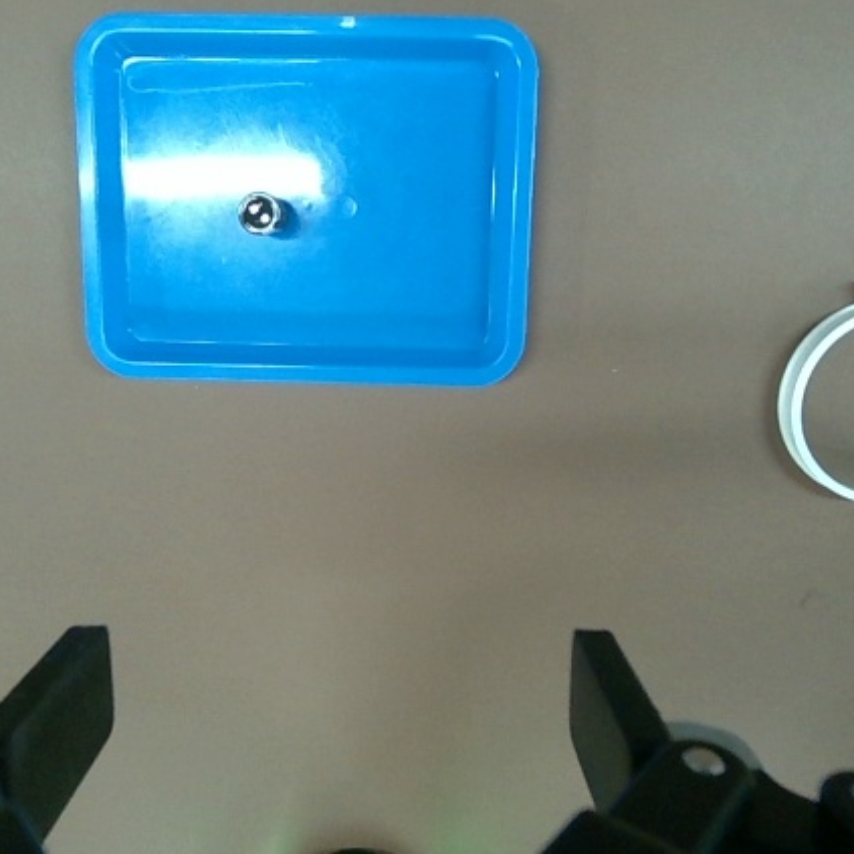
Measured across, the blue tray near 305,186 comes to 33.1cm.
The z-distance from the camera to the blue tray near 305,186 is 59.7cm.
